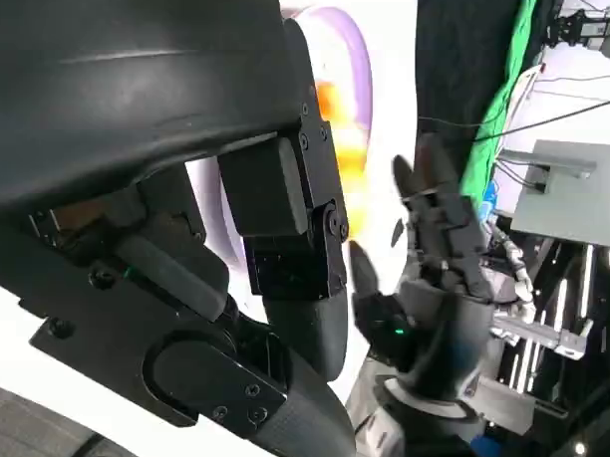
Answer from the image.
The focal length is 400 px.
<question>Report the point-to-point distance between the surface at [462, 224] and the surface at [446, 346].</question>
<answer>82 millimetres.</answer>
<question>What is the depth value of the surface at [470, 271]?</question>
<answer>255 millimetres.</answer>
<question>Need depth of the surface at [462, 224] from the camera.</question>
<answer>265 millimetres.</answer>
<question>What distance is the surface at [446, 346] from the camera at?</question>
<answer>247 millimetres.</answer>
